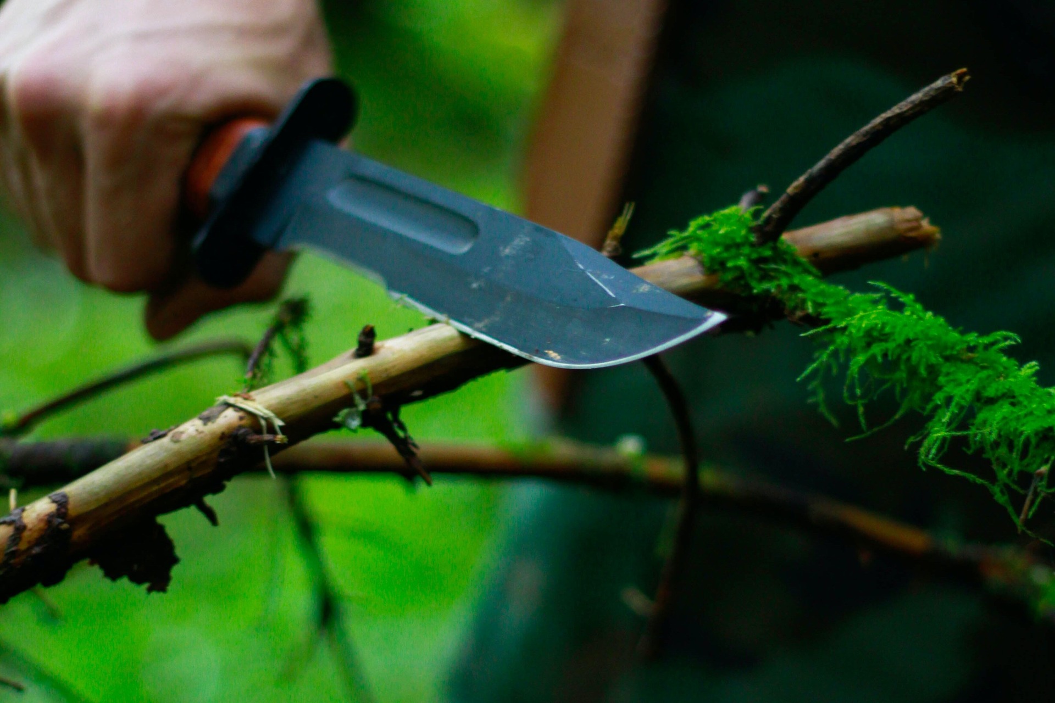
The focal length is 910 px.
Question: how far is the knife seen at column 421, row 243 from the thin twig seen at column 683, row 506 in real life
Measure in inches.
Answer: 6.4 inches.

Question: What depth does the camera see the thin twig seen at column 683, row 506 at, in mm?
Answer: 392 millimetres.

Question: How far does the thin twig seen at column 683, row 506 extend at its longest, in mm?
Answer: 128 millimetres.

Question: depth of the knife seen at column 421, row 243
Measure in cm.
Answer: 32.7 centimetres.

